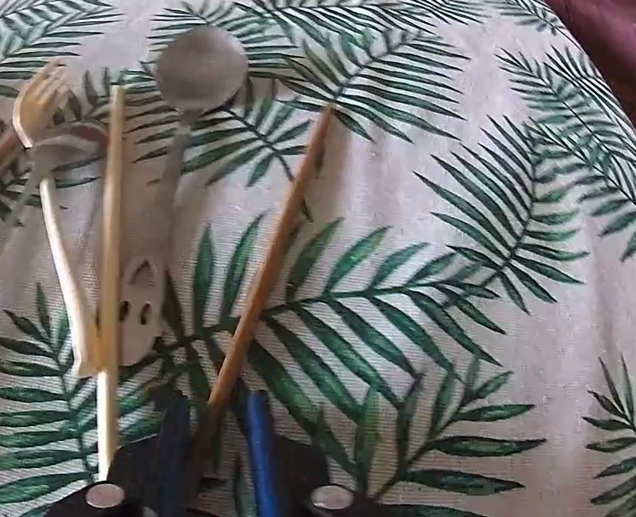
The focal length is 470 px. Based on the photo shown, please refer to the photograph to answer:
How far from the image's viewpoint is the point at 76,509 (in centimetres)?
6.5

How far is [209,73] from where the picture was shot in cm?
19.7

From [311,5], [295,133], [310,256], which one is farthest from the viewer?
[311,5]

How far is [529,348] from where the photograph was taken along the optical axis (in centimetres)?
15.2

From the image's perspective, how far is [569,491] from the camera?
0.409 ft

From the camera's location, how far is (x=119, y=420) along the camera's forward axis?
11.9 cm

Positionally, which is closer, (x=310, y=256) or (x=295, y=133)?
(x=310, y=256)

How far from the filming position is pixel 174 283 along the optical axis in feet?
0.480

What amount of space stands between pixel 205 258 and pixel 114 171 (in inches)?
2.08

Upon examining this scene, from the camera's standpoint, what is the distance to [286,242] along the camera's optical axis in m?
0.161

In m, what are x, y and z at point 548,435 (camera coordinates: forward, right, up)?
(0.135, 0.080, -0.055)

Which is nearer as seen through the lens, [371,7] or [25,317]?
[25,317]

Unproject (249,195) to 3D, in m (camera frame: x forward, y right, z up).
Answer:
(0.171, -0.025, 0.023)

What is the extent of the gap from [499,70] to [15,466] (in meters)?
0.301

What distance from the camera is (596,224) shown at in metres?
0.192

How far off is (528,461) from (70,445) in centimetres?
14.1

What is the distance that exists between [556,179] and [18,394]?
239 millimetres
